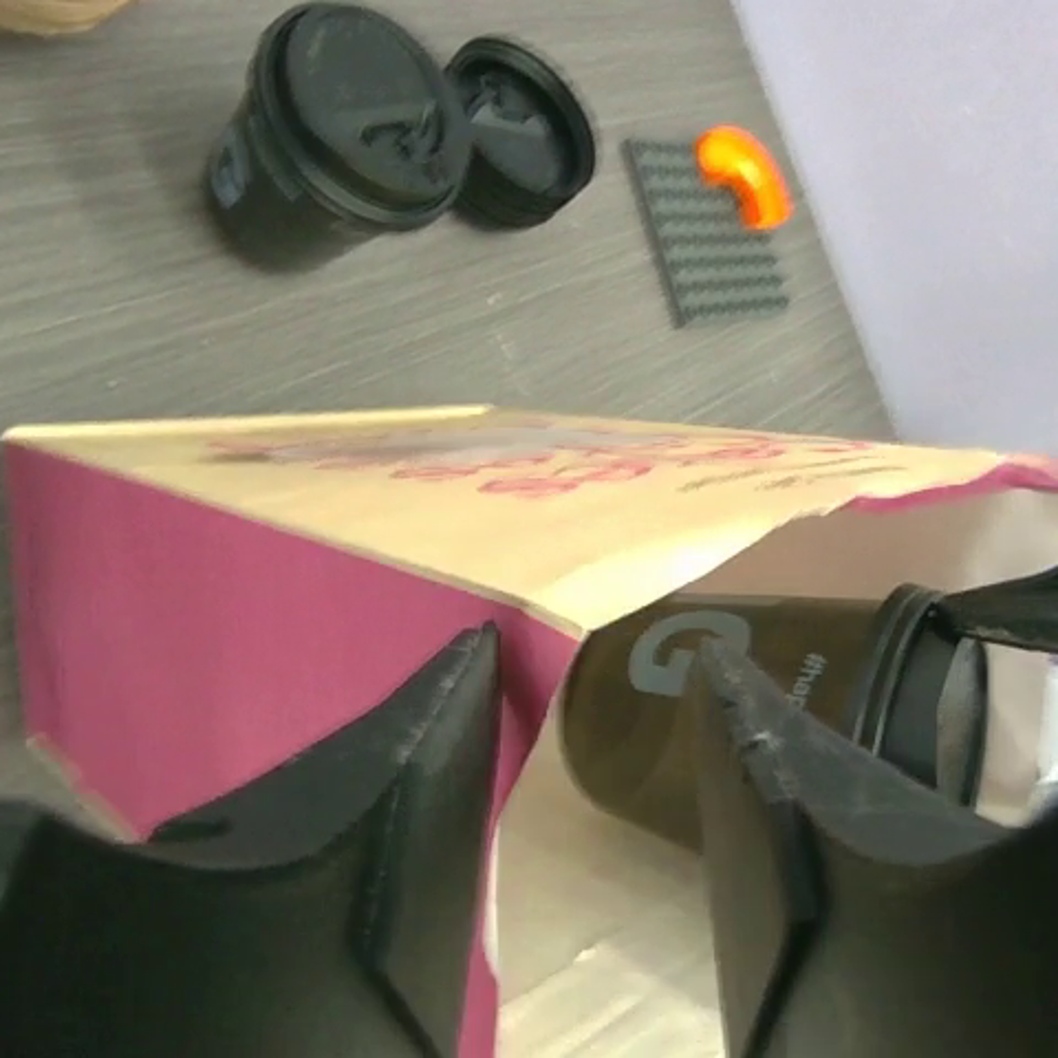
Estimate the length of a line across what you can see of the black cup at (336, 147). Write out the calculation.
True size ≈ 8.4 cm
Edges: (241, 106), (456, 198)
Apparent size = √((456 − 241)² + (198 − 106)²) = 234 px
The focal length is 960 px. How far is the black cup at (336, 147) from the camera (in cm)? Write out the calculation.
Depth = focal length × true size / apparent size = 960 × 8.4 / 234 = 34.5 cm
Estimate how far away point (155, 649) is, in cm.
23.8
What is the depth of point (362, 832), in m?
0.072
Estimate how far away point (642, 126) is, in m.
0.645
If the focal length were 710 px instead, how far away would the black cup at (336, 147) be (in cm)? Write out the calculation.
Depth = focal length × true size / apparent size = 710 × 8.4 / 234 = 25.5 cm
